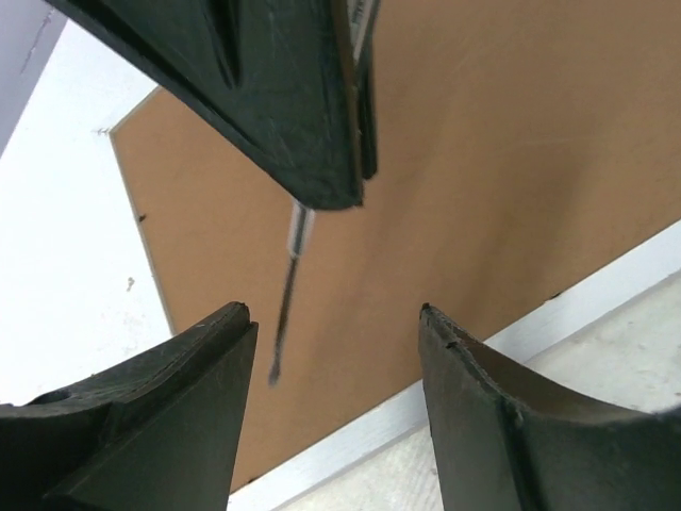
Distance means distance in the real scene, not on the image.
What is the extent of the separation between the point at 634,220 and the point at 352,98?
0.174m

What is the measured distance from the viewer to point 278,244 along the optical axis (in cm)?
29.1

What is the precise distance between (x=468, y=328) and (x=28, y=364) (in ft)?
1.258

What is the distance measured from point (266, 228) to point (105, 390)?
0.225 metres

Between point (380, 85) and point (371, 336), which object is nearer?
point (371, 336)

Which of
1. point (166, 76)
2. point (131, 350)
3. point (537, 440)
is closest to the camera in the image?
point (537, 440)

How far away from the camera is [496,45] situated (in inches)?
10.29

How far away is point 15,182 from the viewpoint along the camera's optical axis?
48.4 centimetres

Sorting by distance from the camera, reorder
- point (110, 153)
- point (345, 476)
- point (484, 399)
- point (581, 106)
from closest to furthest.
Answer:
point (484, 399), point (581, 106), point (345, 476), point (110, 153)

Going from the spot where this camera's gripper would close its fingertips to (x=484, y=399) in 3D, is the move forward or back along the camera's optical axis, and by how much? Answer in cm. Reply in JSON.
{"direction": "back", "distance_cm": 7.6}

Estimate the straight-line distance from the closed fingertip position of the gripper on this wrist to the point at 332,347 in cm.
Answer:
11.2

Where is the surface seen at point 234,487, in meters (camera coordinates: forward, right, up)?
(0.261, -0.060, -0.132)

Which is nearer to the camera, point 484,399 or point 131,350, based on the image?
point 484,399

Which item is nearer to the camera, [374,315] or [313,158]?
[313,158]

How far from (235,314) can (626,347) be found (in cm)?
18.5

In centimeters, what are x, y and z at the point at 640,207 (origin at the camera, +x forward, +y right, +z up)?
(20.8, 13.8, 2.2)

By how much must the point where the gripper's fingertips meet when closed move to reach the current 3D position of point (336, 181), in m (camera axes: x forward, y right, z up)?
(-0.047, 0.002, 0.035)

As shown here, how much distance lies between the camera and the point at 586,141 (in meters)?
0.226

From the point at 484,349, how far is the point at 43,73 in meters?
0.594

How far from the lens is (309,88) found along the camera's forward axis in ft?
0.305

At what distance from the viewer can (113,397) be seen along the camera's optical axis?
0.241 feet

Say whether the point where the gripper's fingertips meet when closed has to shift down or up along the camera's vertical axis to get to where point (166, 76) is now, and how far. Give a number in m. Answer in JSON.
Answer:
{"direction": "up", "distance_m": 0.056}

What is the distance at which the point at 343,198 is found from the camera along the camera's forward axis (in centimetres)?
10.4

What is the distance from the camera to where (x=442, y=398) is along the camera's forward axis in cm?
10.4

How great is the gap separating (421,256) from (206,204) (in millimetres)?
165

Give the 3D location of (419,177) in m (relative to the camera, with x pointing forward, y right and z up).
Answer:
(0.259, 0.045, 0.044)

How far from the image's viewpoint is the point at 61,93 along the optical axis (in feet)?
1.602
